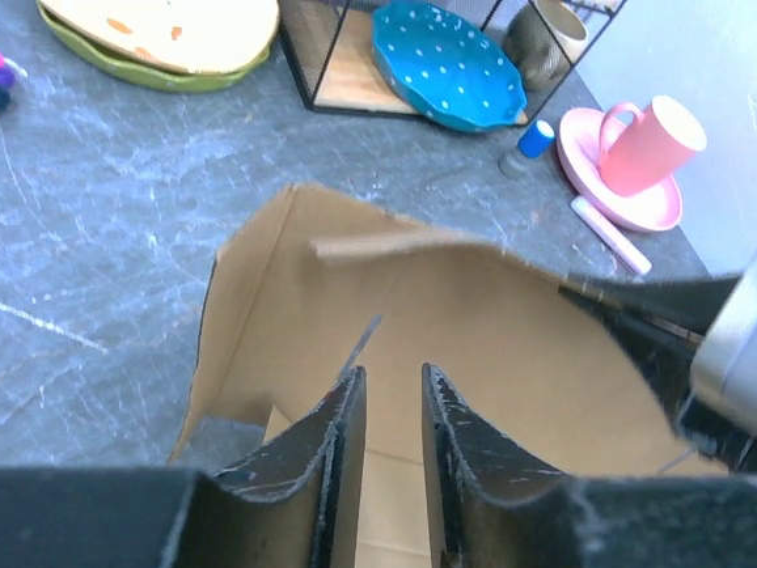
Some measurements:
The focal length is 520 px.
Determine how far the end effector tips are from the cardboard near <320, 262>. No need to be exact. 104 mm.
